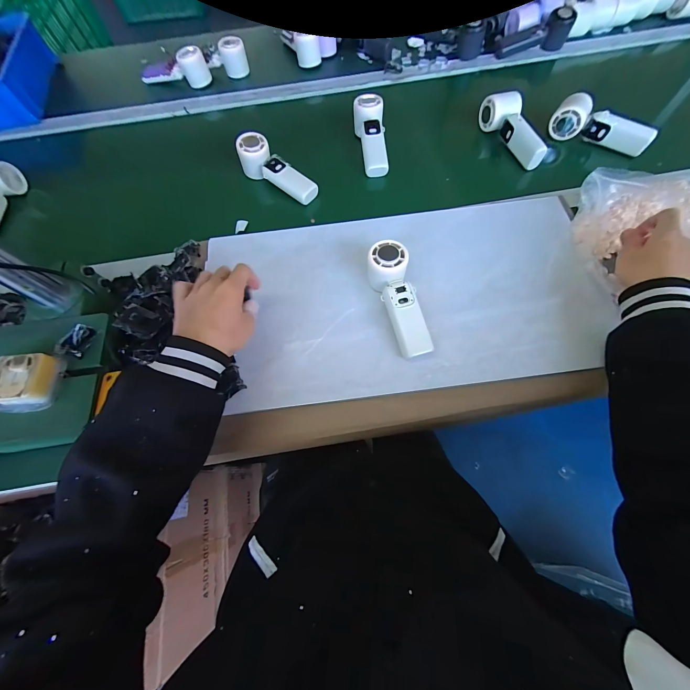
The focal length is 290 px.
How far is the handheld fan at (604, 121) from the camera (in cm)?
54.2
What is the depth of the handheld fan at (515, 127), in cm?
55.0
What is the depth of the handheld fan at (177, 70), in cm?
68.2
